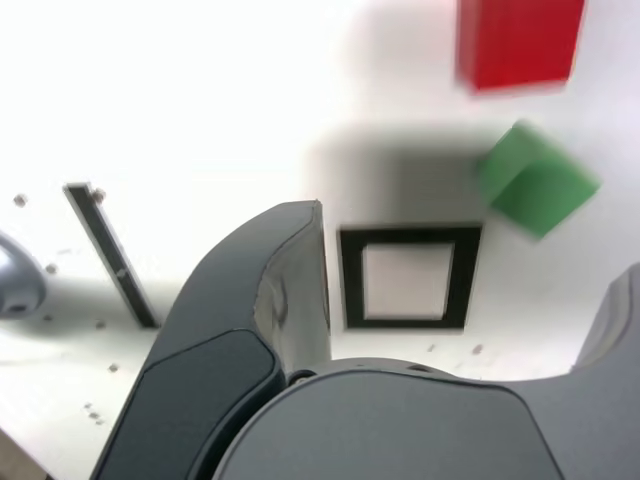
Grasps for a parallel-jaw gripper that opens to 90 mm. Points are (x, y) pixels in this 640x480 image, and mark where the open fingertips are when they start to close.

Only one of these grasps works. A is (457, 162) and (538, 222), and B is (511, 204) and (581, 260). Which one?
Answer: A

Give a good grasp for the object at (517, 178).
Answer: [[480, 199], [564, 131]]

